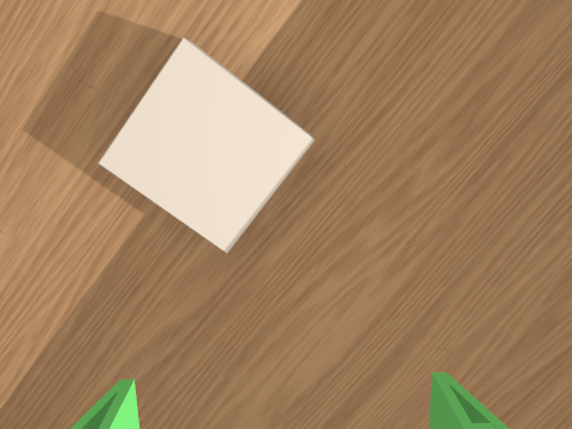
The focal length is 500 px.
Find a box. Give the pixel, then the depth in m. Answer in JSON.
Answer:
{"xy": [205, 147], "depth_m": 0.303}

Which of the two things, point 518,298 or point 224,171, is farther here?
point 518,298

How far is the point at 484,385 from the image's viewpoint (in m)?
0.397

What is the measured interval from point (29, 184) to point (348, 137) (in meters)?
0.222

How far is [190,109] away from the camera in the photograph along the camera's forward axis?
0.297m

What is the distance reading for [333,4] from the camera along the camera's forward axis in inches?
12.65

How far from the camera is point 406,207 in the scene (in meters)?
0.358

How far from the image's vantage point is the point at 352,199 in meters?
0.355

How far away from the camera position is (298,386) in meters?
0.392

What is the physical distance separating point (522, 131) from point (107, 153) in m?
0.275

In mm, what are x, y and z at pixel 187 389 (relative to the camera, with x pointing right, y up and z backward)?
(-76, -136, -389)

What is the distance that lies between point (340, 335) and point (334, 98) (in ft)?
0.577

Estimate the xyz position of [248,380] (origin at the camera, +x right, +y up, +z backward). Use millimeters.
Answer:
(-29, -129, -389)

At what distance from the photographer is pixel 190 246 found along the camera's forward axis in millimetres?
359

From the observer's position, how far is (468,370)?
393 mm

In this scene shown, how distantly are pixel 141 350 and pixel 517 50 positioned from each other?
13.40 inches

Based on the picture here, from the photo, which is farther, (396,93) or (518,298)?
(518,298)
